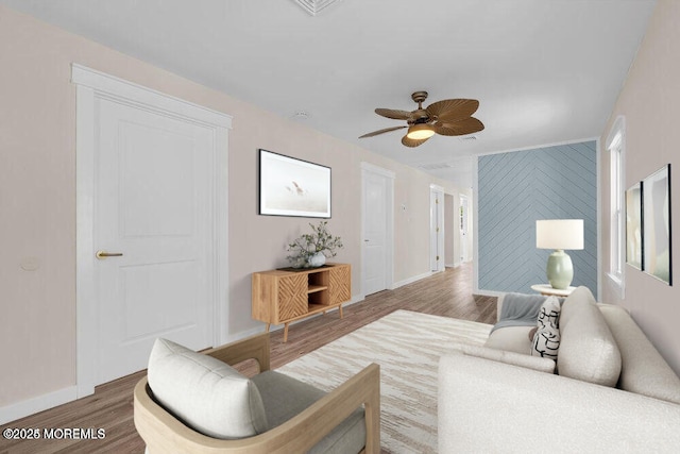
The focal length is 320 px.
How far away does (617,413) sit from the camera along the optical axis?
0.96 meters

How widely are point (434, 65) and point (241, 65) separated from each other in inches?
62.5

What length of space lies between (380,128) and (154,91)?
8.54 ft

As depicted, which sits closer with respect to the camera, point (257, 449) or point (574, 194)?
point (257, 449)

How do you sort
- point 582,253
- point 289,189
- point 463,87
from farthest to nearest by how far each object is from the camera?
1. point 582,253
2. point 289,189
3. point 463,87

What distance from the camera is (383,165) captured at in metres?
5.83

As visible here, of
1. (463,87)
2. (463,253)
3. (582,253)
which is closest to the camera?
(463,87)

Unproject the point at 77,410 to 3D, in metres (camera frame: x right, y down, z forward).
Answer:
(-1.69, 1.18, 2.04)

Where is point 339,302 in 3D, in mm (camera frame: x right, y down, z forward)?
(-7, 956, 4039)

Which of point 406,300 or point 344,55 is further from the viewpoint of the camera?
point 406,300

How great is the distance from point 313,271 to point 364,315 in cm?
109

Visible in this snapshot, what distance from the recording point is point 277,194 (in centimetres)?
375

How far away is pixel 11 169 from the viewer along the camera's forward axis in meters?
1.95

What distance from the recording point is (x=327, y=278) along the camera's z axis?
3918mm

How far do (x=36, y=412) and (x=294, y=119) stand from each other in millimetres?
3400

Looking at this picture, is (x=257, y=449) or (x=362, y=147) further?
(x=362, y=147)

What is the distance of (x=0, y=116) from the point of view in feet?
6.31

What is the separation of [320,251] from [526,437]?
301cm

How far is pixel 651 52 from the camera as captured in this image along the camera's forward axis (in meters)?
1.98

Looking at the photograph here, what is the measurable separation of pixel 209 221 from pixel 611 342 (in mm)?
3001

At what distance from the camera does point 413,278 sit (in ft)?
22.4

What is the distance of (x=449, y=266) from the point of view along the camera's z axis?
9.34 meters

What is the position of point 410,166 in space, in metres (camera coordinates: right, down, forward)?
(1.49, -1.28, 6.73)
